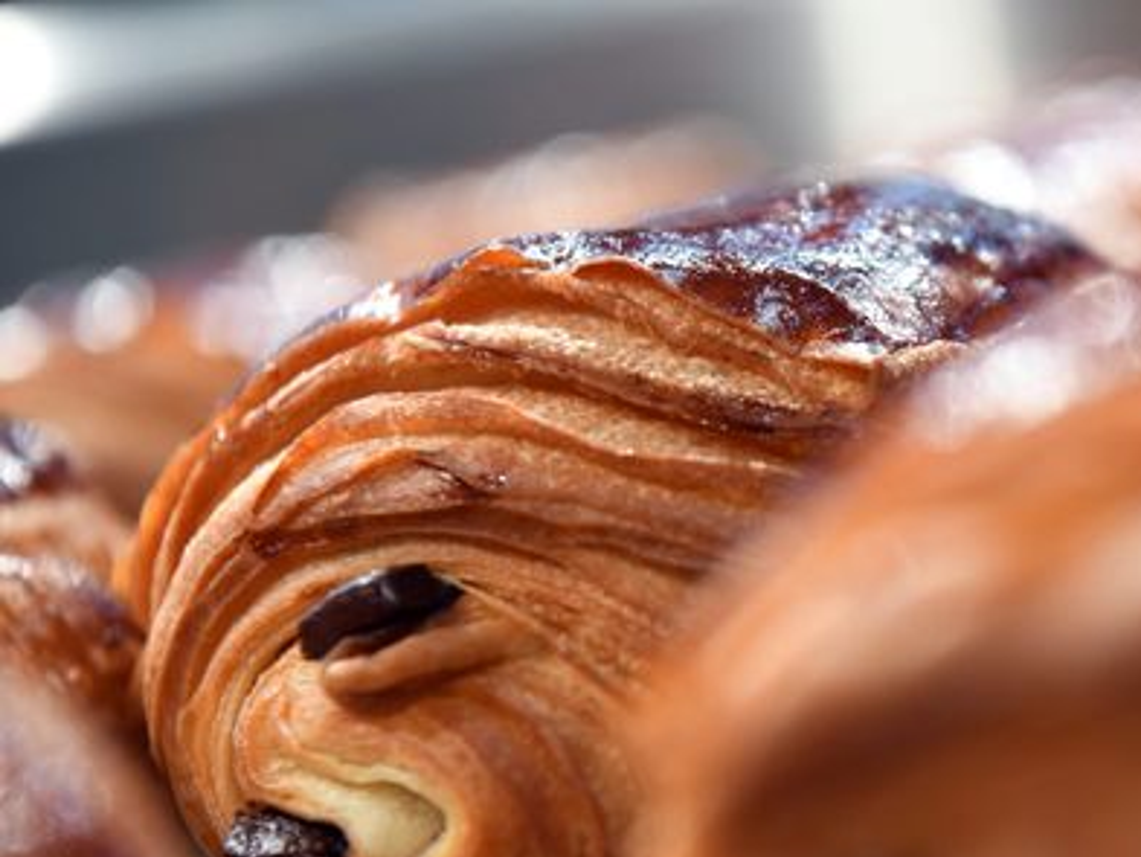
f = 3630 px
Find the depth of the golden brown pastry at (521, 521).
Estimated at 347 mm.
